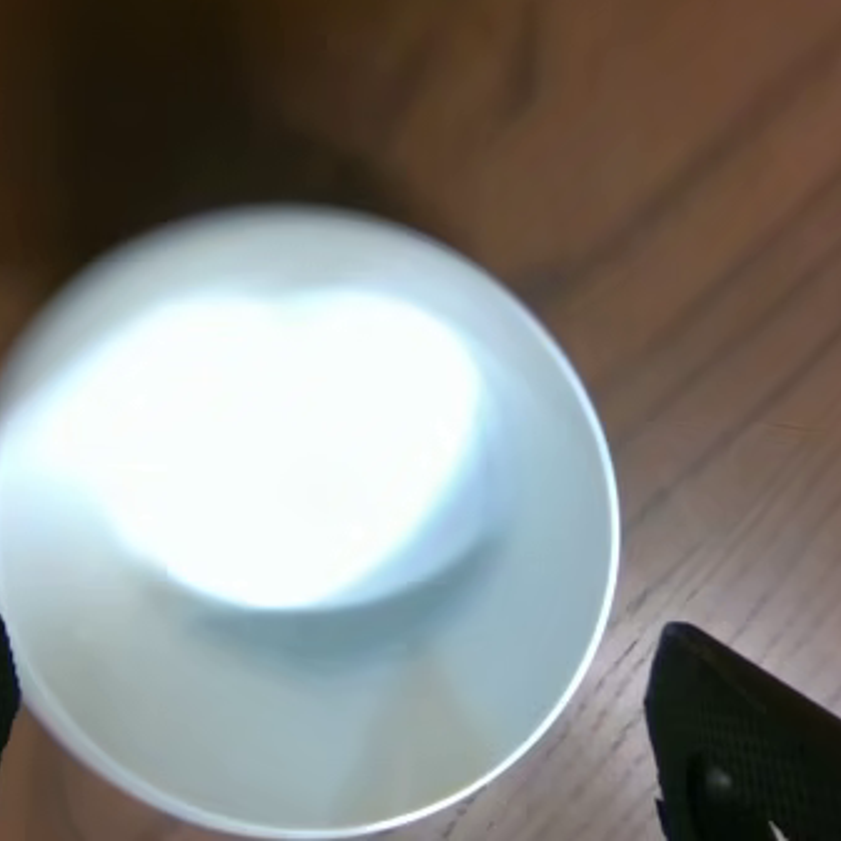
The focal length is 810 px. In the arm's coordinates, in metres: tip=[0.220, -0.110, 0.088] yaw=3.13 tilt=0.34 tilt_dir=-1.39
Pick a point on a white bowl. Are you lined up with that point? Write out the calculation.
White bowl: pixel (303, 717)
Going straight down, the gripper lands at: (350, 495)
Error right in the image ≈ -0.009 m
Error up in the image ≈ -0.046 m
Image right, in the arm's axes = (cos(yaw), sin(yaw)) = (cos(3.13), sin(3.13)) = (-1.000, 0.012)
Image up, in the arm's axes = (-sin(yaw), cos(yaw)) = (-0.012, -1.000)
Move = error right · image right + error up · image up = -0.009 · (-1.000, 0.012) + (-0.046) · (-0.012, -1.000) = (0.010, 0.046) m
New position = tip + move = (0.220, -0.110) + (0.010, 0.046) = (0.230, -0.064) m
Length of the move = √(0.010² + 0.046²) = 0.047 m
Lined up (within 0.02 m)? 0.047 ≥ 0.02, so no
